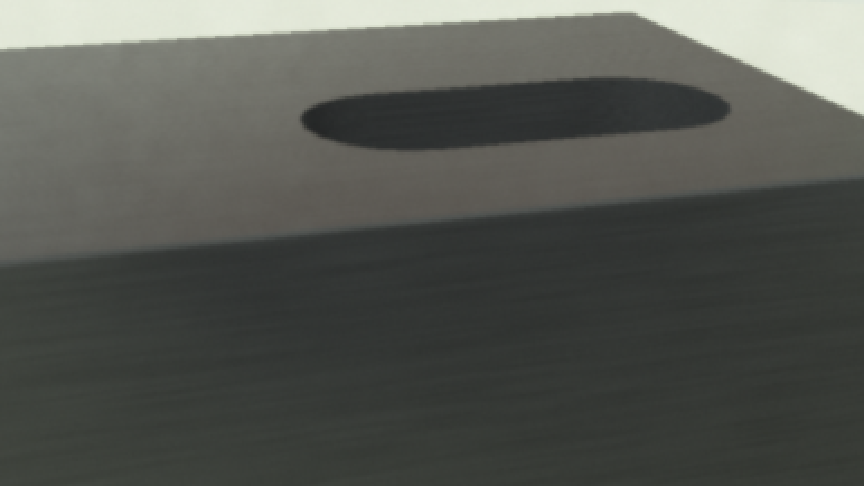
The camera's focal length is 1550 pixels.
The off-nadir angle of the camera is 70 degrees.
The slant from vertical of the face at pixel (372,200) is 90 degrees.
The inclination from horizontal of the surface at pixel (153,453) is 90 degrees.
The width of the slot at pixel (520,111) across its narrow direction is 31 mm.
